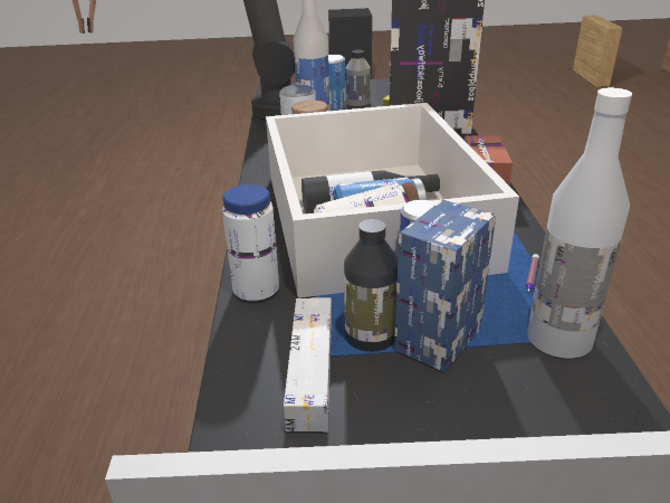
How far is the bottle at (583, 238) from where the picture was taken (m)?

0.6 m

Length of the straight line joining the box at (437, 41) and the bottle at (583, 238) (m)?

0.7 m

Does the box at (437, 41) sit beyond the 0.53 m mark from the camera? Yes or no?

yes

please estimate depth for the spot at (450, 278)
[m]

0.6 m

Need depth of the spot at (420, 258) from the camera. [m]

0.7 m

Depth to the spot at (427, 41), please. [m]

1.3 m

